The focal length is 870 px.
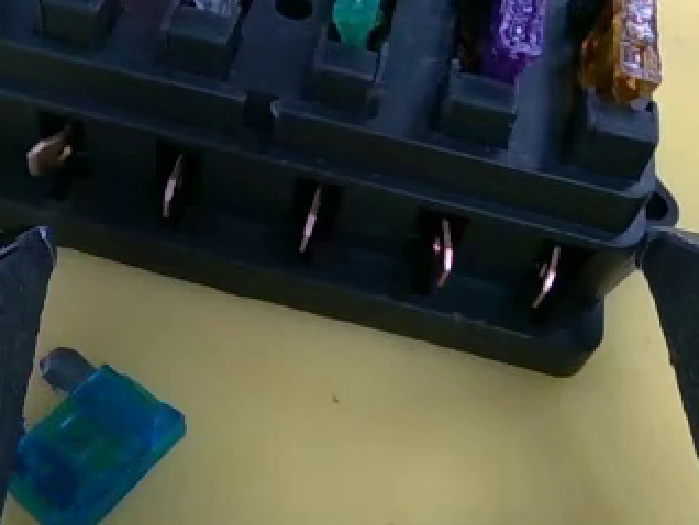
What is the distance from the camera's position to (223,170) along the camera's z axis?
107 mm

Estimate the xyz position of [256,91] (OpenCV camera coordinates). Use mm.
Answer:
(-11, -21, 101)

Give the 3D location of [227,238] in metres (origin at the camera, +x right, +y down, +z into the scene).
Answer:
(-0.016, -0.003, 0.113)

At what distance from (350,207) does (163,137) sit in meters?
0.03

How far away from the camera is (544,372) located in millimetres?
121

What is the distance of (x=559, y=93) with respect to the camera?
0.11 meters

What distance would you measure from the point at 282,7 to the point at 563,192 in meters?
0.04

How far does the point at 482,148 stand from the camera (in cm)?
10.3

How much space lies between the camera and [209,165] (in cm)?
10.7

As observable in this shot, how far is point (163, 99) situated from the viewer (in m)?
0.10

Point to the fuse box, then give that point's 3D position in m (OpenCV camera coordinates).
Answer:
[284,115], at (-0.008, -0.018, 0.100)

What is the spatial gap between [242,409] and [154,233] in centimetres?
2.5

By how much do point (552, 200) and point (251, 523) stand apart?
5.2 centimetres

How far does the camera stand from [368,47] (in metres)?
0.10

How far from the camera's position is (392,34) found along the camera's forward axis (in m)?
0.11
